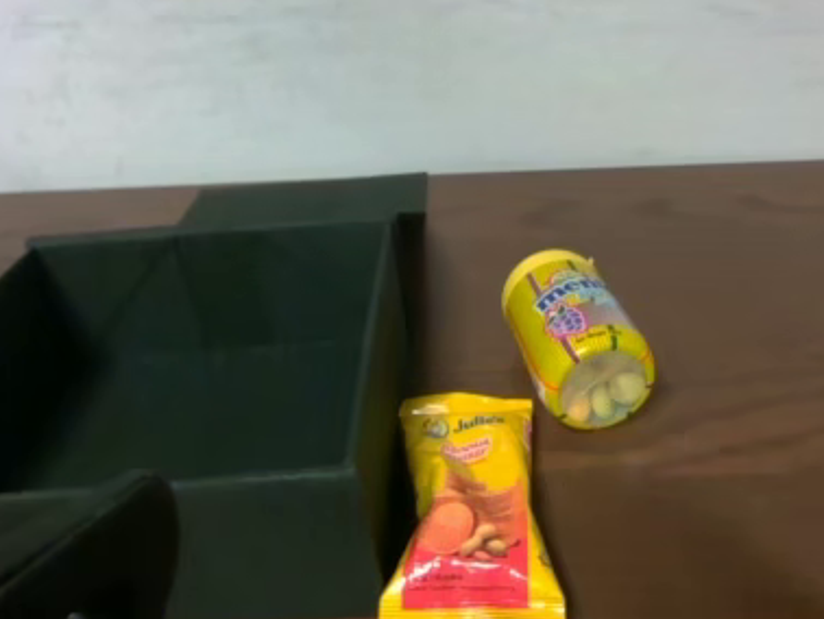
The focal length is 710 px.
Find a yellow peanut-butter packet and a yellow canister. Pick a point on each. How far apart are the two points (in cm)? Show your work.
Yellow peanut-butter packet: at (474, 587), depth ≈ 24.9 cm
Yellow canister: at (585, 347), depth ≈ 31.2 cm
Difference across the image ≈ 9.0 cm
Depth difference = 31.2 − 24.9 = 6.3 cm
Total distance = √(difference across the image² + depth difference²) = √(9.0² + 6.3²) = 11.0 cm
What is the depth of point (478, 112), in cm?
59.3
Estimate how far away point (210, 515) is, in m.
0.226
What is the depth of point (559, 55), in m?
0.567
